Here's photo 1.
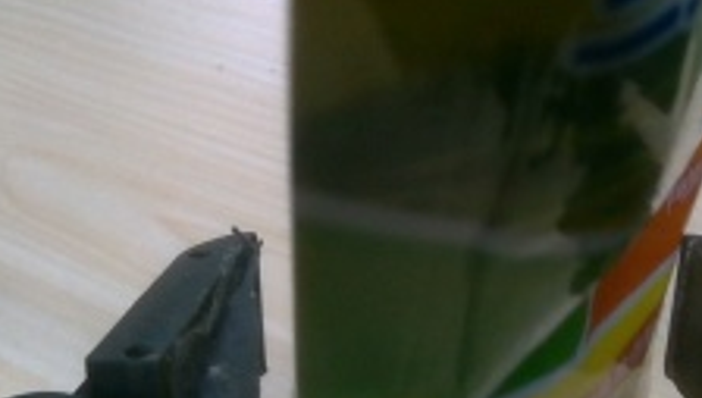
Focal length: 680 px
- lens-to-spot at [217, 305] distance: 8 centimetres.
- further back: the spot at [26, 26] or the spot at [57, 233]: The spot at [26, 26].
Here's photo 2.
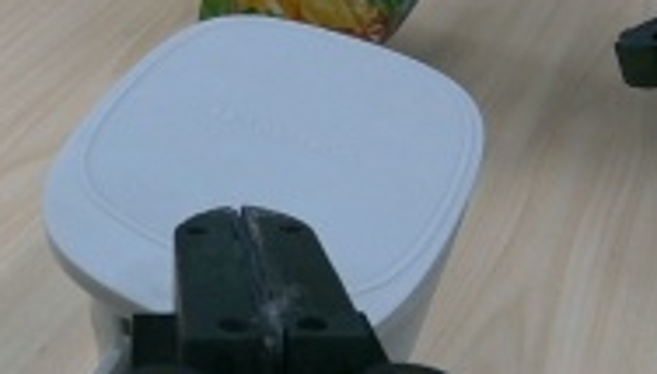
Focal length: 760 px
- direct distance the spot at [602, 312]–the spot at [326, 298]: 22 centimetres.
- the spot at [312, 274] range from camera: 9 centimetres.
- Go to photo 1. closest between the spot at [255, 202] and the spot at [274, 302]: The spot at [274, 302].
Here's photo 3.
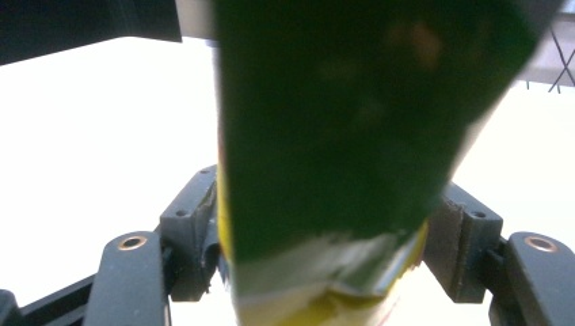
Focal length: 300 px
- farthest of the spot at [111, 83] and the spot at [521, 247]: The spot at [111, 83].
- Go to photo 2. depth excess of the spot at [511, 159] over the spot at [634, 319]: 5 centimetres.
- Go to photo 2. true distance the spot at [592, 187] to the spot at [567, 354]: 8 centimetres.
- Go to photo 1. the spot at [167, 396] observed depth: 7 centimetres.
